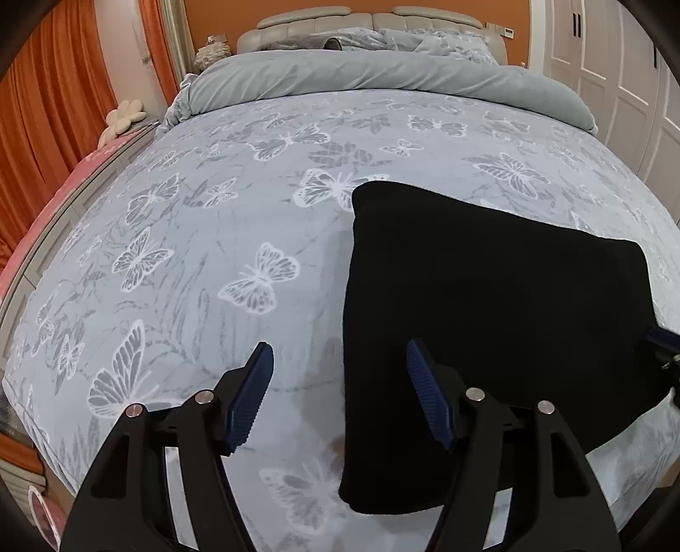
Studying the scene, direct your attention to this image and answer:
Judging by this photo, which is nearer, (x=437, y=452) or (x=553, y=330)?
(x=437, y=452)

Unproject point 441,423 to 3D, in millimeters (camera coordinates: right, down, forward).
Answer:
(32, 45, 66)

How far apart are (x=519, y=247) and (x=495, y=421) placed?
15.6 centimetres

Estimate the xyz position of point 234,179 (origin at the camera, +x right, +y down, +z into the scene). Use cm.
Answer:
(-15.7, -14.7, 35.6)

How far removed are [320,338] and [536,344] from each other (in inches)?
5.87

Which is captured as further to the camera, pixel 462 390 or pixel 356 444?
pixel 356 444

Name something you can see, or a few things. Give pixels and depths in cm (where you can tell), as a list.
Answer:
- grey duvet [382, 71]: 66.0 cm
- sheet [191, 254]: 26.0 cm
- headboard [365, 21]
- pants [488, 319]: 13.7 cm

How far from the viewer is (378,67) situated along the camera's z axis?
0.658m

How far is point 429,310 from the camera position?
5.72 inches

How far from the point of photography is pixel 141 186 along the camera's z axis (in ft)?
1.380

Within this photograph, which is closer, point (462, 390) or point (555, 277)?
point (462, 390)

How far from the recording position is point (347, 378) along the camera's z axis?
13.6cm

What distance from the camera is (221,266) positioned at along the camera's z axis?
0.242 metres

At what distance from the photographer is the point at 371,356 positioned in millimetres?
136

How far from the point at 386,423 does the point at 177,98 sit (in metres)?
1.213

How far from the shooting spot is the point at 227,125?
584 mm

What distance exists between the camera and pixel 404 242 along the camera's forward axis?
0.575 ft

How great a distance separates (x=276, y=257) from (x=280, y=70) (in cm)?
87.2
